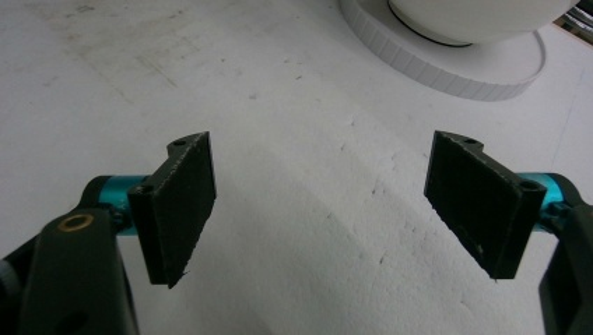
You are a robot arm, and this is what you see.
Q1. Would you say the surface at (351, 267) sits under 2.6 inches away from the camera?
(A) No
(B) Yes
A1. (A)

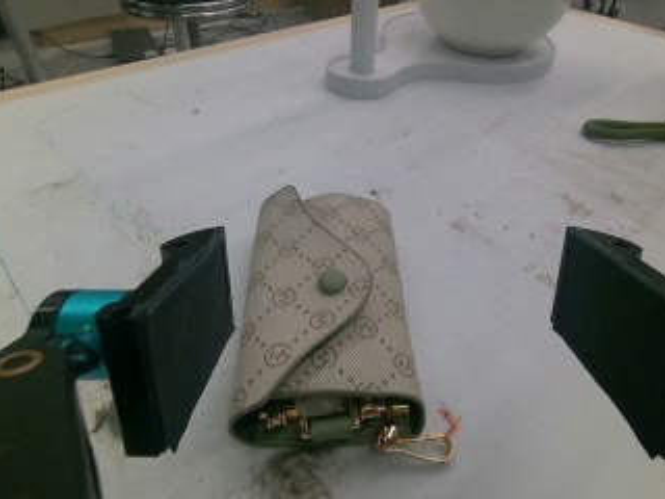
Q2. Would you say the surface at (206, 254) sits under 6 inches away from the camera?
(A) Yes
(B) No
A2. (A)

